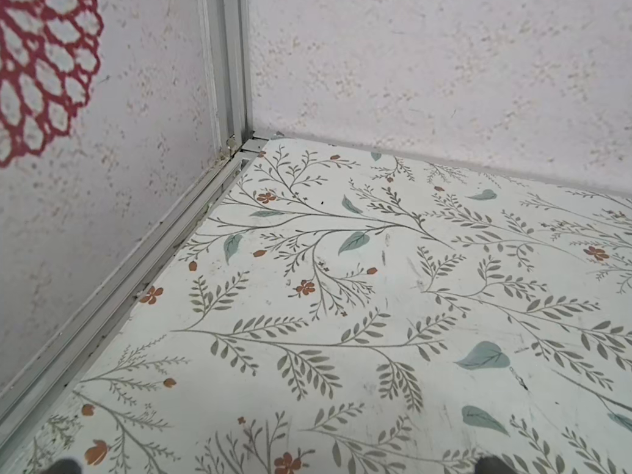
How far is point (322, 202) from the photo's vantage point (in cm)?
36.3

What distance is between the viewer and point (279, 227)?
0.336 m

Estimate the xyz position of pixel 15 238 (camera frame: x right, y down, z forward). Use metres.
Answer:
(-0.204, 0.001, 0.261)

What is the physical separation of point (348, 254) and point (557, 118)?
10.00 inches

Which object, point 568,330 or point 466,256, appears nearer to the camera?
point 568,330

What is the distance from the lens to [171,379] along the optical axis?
0.231 metres

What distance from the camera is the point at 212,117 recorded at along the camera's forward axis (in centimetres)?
47.4

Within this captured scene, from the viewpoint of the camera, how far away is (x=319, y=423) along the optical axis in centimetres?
21.8

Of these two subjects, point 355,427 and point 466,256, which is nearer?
point 355,427

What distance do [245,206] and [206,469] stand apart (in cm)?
20.5

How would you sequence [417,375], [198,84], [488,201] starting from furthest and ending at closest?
[198,84]
[488,201]
[417,375]

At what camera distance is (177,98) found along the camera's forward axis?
40.5 cm

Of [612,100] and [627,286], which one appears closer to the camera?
[627,286]

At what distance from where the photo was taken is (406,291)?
0.291 meters

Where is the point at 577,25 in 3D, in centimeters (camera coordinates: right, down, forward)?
(21.7, -16.5, 36.8)

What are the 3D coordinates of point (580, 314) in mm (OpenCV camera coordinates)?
(172, 48, 285)

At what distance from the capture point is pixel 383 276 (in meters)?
0.301

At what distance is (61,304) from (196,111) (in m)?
0.231

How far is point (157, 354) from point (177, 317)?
0.089ft

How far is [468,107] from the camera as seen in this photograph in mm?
429

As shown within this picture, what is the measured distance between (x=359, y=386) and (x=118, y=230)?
252 millimetres

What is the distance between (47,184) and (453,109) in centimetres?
37.4

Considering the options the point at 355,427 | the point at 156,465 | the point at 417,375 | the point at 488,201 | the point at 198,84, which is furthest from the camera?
the point at 198,84
